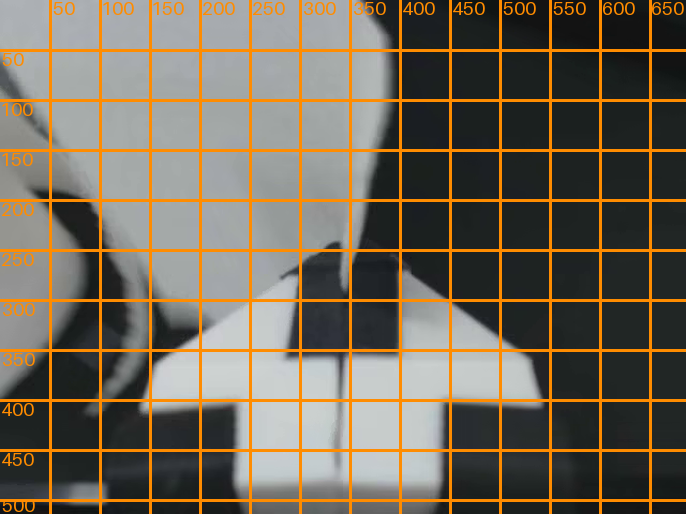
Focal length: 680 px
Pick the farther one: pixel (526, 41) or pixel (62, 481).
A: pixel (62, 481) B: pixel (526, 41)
B
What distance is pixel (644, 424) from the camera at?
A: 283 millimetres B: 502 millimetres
A
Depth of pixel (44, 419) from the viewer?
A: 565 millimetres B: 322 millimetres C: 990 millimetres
B
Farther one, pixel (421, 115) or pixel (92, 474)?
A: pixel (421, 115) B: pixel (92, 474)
A
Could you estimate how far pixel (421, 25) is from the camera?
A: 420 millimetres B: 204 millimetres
A
